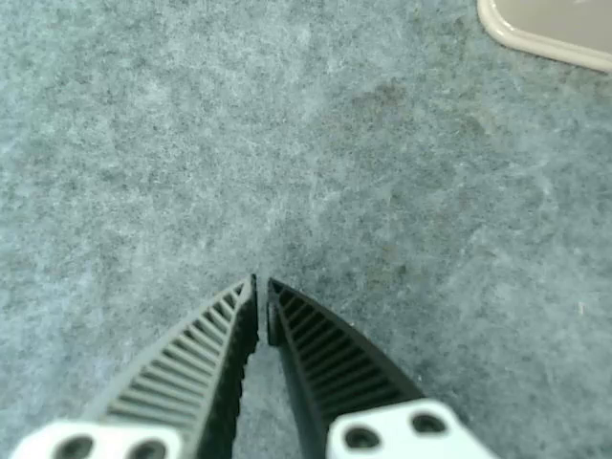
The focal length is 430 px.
Q1. For this image, determine the depth of point 483,60.
a. 87 mm
b. 167 mm
A1. b

Q2. point 109,364 further from lens than point 381,362
a. No
b. Yes
A2. b

Q3. Give me the range from the camera to the basket at pixel 545,25.
a. 308 mm
b. 92 mm
c. 168 mm
A3. c

Q4. How far off is point 483,60 from the basket at pixel 545,25 in millimeters?
A4. 29 mm.

Q5. Now find how far point 72,380 is from point 381,362.
a. 208 mm
b. 35 mm
c. 114 mm
d. 63 mm
A5. c

Q6. Tell me the distance from the camera to point 72,380.
a. 149 mm
b. 306 mm
A6. a

Q7. What depth does the camera see point 84,28 at?
a. 112 mm
b. 178 mm
A7. b

Q8. Range to point 274,177?
a. 272 mm
b. 158 mm
c. 92 mm
A8. b

